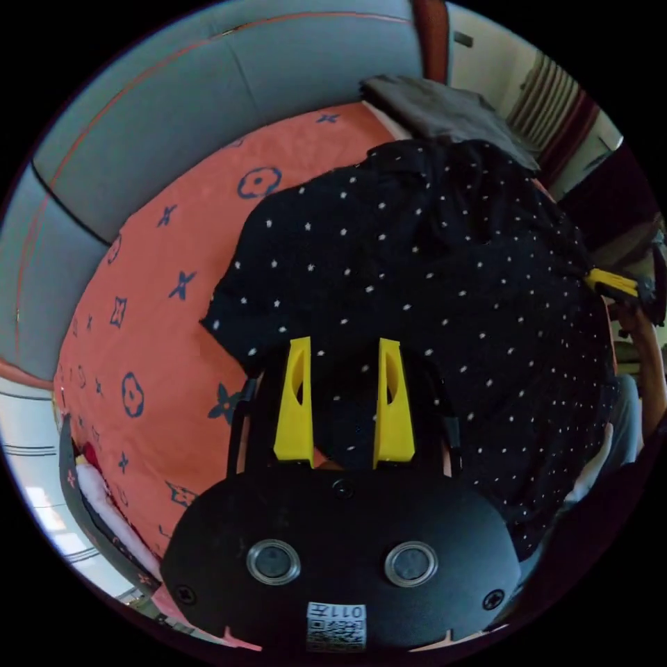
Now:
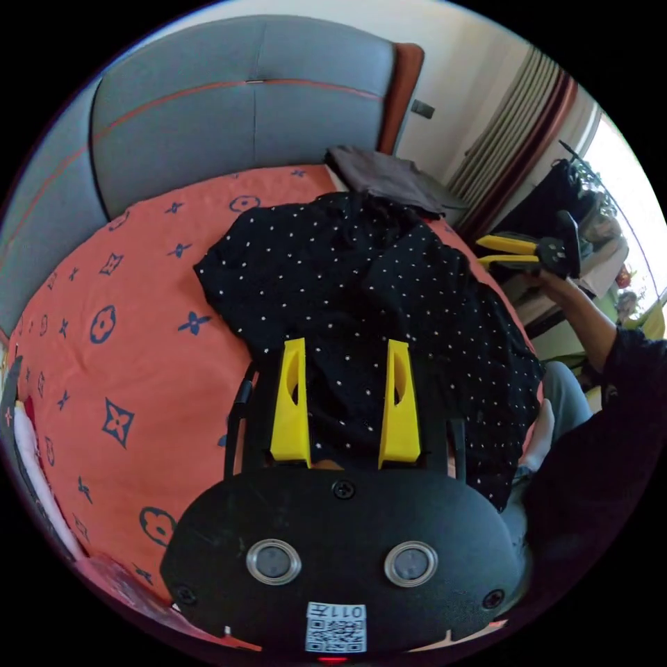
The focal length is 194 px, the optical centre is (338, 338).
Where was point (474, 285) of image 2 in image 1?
[585, 293]
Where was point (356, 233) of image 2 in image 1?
[445, 215]
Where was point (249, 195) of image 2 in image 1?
[262, 167]
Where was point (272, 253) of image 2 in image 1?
[316, 276]
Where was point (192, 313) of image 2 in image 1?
[222, 393]
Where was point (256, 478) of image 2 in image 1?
on the gripper
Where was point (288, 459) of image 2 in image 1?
on the gripper
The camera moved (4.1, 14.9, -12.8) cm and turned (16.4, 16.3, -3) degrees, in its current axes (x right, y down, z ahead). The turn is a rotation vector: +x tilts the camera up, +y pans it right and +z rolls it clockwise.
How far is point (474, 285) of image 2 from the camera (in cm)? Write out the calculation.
In image 1: (585, 293)
Lens distortion: too large to triangulate
Depth ≈ 43.4 cm
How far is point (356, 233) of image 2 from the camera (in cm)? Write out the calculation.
In image 1: (445, 215)
Lens distortion: too large to triangulate
Depth ≈ 40.8 cm
